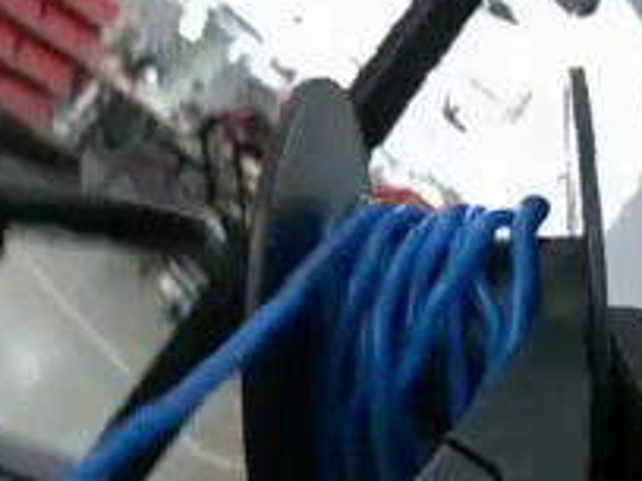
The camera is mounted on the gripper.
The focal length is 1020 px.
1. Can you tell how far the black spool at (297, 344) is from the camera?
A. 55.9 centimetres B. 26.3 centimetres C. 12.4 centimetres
C. 12.4 centimetres
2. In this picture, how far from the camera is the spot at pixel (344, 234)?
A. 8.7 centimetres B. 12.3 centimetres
B. 12.3 centimetres
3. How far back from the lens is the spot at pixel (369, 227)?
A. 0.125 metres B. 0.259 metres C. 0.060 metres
A. 0.125 metres
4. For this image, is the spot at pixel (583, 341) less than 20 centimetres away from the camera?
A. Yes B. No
A. Yes
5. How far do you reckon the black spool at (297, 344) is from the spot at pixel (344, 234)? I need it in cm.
1.4 centimetres
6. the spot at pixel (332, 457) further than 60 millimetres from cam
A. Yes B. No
A. Yes
